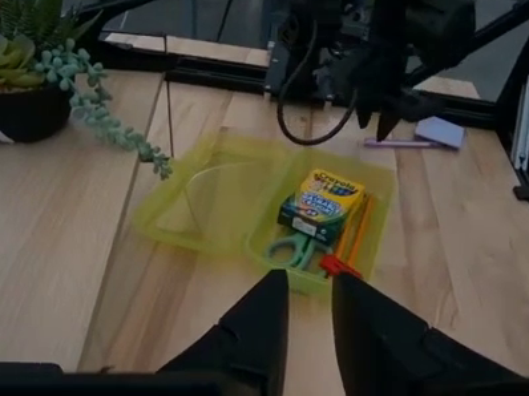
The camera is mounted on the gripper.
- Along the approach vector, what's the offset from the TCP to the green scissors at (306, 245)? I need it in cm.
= 37.5
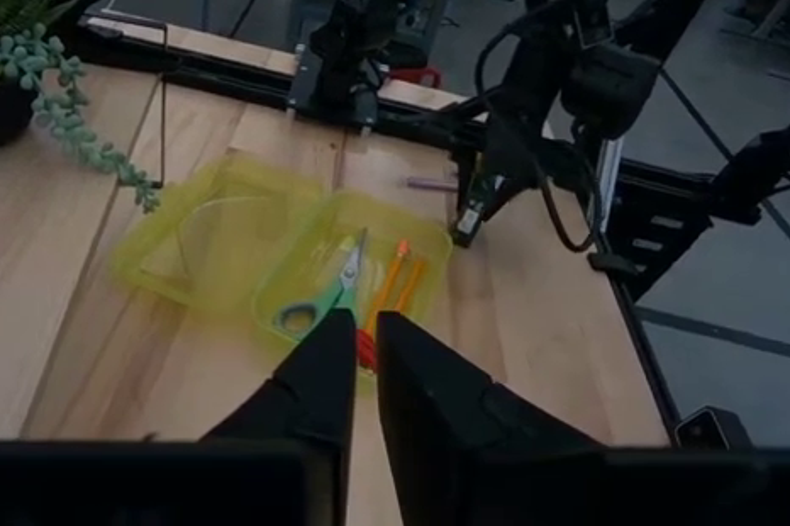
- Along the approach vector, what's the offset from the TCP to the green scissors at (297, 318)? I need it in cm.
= 35.4
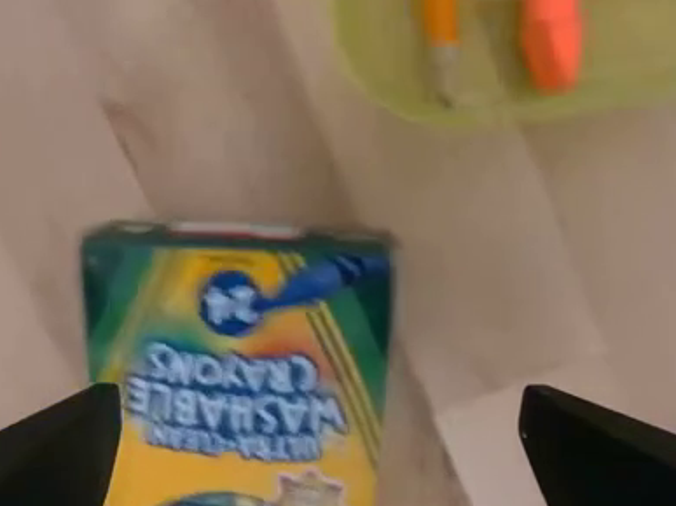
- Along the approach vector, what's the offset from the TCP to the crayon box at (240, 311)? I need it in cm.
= 2.5
